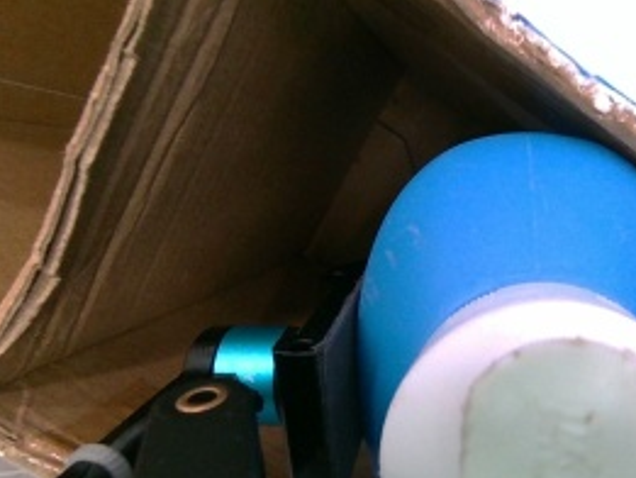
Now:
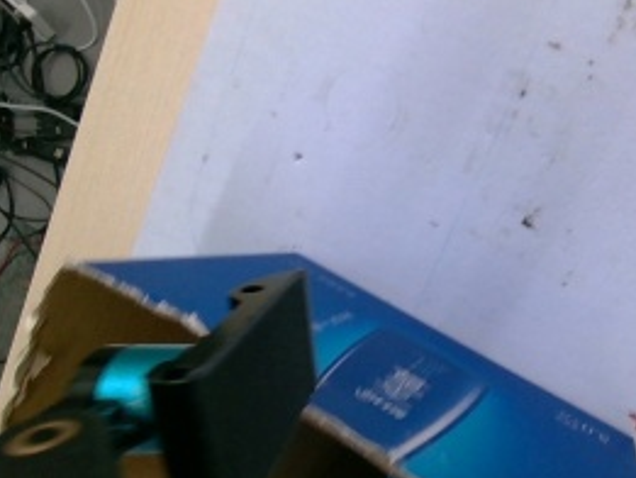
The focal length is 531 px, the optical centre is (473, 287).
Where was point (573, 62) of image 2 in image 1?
out of view
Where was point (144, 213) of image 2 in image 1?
out of view
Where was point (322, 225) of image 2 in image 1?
out of view
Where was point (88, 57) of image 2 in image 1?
out of view
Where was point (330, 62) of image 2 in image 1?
out of view
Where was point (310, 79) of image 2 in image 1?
out of view
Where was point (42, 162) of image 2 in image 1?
out of view
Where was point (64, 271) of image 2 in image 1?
out of view
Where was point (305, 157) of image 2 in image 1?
out of view
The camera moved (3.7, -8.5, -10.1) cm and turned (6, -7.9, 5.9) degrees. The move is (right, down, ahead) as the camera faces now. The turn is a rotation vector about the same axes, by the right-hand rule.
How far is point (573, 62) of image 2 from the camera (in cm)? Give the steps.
Match in image 1: out of view, so can't triangulate
Depth: about 30.5 cm
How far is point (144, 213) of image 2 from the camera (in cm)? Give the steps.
Match in image 1: out of view, so can't triangulate
Depth: about 38.3 cm
